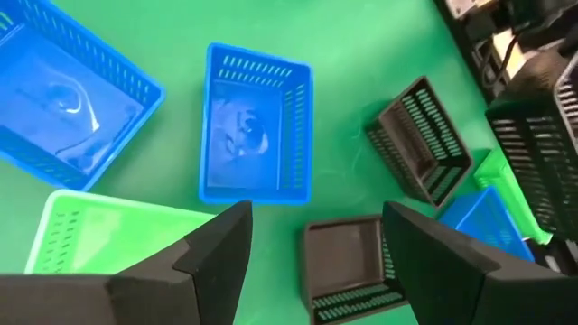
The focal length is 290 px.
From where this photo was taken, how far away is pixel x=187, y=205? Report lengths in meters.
0.309
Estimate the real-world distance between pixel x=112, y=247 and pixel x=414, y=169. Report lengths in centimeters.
39.9
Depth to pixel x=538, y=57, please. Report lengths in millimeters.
237
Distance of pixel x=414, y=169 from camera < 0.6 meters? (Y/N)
Y
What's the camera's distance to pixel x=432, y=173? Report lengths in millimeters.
446
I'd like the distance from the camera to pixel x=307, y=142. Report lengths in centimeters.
31.0
